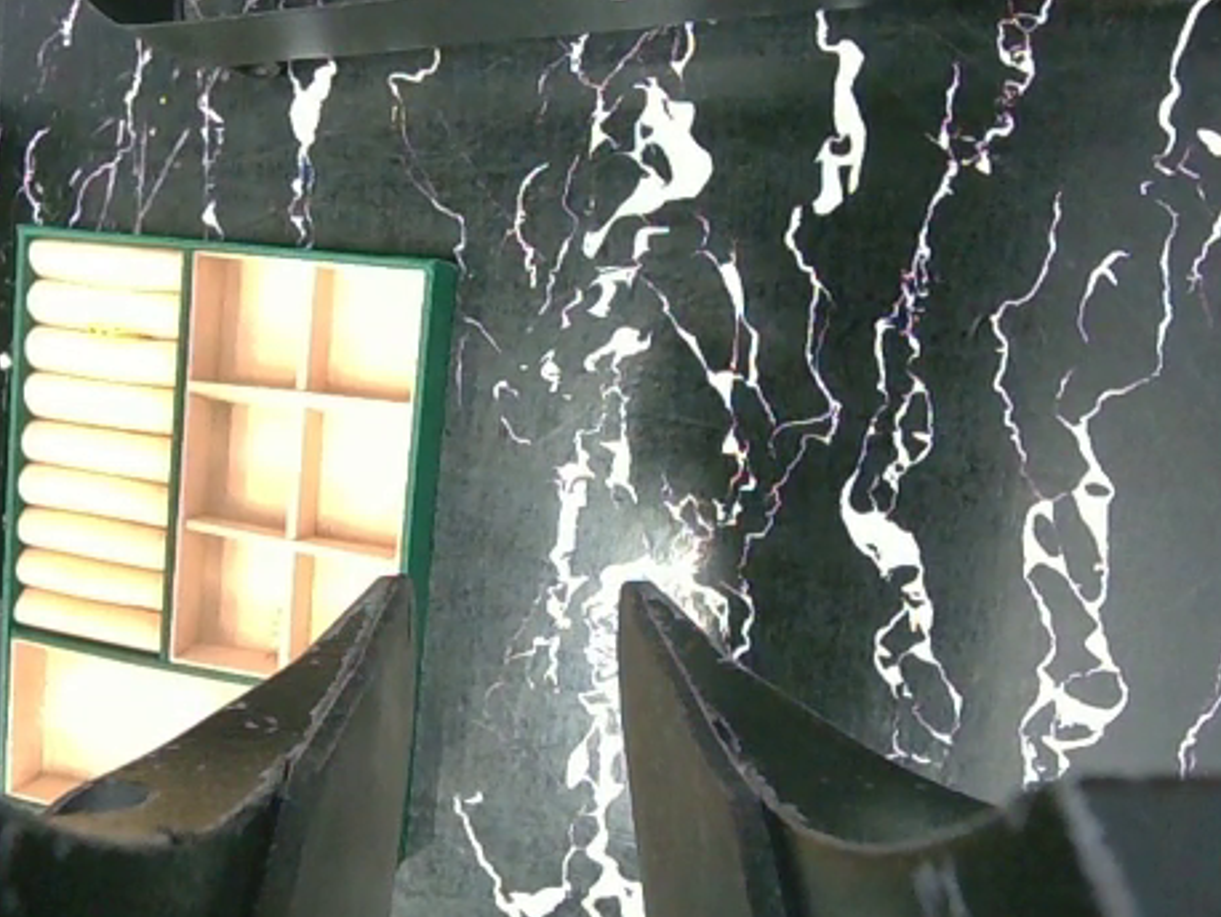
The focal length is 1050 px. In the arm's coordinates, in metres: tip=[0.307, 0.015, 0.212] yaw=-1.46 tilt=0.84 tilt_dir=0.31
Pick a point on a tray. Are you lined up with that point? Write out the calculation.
Tray: pixel (361, 345)
Spot straight below the gripper: (656, 487)
Error right in the image ~ -0.099 m
Error up in the image ~ 0.048 m
Image right, in the arm's axes = (cos(yaw), sin(yaw)) = (cos(-1.46), sin(-1.46)) = (0.111, -0.994)
Image up, in the arm's axes = (-sin(yaw), cos(yaw)) = (0.994, 0.111)
Move = error right * image right + error up * image up = -0.099 * (0.111, -0.994) + 0.048 * (0.994, 0.111) = (0.037, 0.104) m
Goal = tip + move = (0.307, 0.015) + (0.037, 0.104) = (0.344, 0.119) m
Distance to move = sqrt(0.037**2 + 0.104**2) = 0.110 m
Lined up (within 0.02 m)? 0.110 >= 0.02, so no
